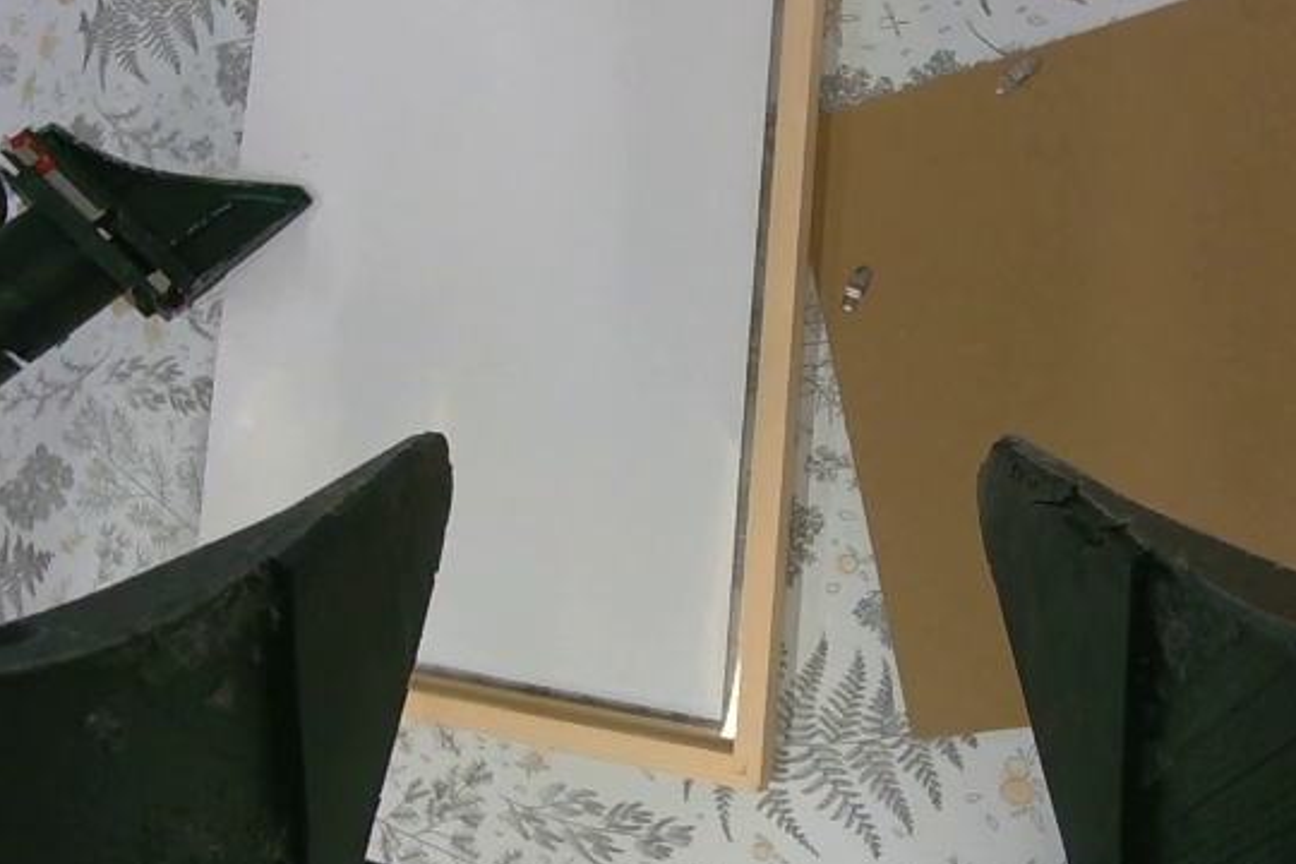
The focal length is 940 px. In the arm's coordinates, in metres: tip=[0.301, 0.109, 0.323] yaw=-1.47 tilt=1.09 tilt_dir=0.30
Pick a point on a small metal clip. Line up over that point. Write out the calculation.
Small metal clip: pixel (858, 284)
Going straight down, the gripper lands at: (946, 485)
Offset right in the image: about -0.037 m
Offset up in the image: about 0.098 m
Image right, in the arm's axes = (cos(yaw), sin(yaw)) = (cos(-1.47), sin(-1.47)) = (0.101, -0.995)
Image up, in the arm's axes = (-sin(yaw), cos(yaw)) = (0.995, 0.101)
Move = offset right * image right + offset up * image up = -0.037 * (0.101, -0.995) + 0.098 * (0.995, 0.101) = (0.094, 0.047) m
Goal = tip + move = (0.301, 0.109) + (0.094, 0.047) = (0.395, 0.156) m
Length of the move = sqrt(0.094^2 + 0.047^2) = 0.105 m
Lined up before the move (within 0.02 m)? 0.105 >= 0.02, so no
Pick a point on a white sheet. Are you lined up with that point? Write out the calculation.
White sheet: pixel (526, 150)
Going straight down, the gripper lands at: (946, 485)
Offset right in the image: about -0.225 m
Offset up in the image: about 0.194 m
Image right, in the arm's axes = (cos(yaw), sin(yaw)) = (cos(-1.47), sin(-1.47)) = (0.101, -0.995)
Image up, in the arm's axes = (-sin(yaw), cos(yaw)) = (0.995, 0.101)
Move = offset right * image right + offset up * image up = -0.225 * (0.101, -0.995) + 0.194 * (0.995, 0.101) = (0.170, 0.243) m
Goal = tip + move = (0.301, 0.109) + (0.170, 0.243) = (0.471, 0.352) m
Length of the move = sqrt(0.170^2 + 0.243^2) = 0.297 m
Lined up (within 0.02 m)? 0.297 >= 0.02, so no
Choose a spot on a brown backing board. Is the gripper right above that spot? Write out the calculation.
Brown backing board: pixel (1194, 260)
Going straight down, the gripper lands at: (946, 485)
Offset right in the image: about 0.113 m
Offset up in the image: about 0.095 m
Image right, in the arm's axes = (cos(yaw), sin(yaw)) = (cos(-1.47), sin(-1.47)) = (0.101, -0.995)
Image up, in the arm's axes = (-sin(yaw), cos(yaw)) = (0.995, 0.101)
Move = offset right * image right + offset up * image up = 0.113 * (0.101, -0.995) + 0.095 * (0.995, 0.101) = (0.106, -0.103) m
Goal = tip + move = (0.301, 0.109) + (0.106, -0.103) = (0.407, 0.006) m
Length of the move = sqrt(0.106^2 + (-0.103)^2) = 0.148 m
Lined up (within 0.02 m)? 0.148 >= 0.02, so no
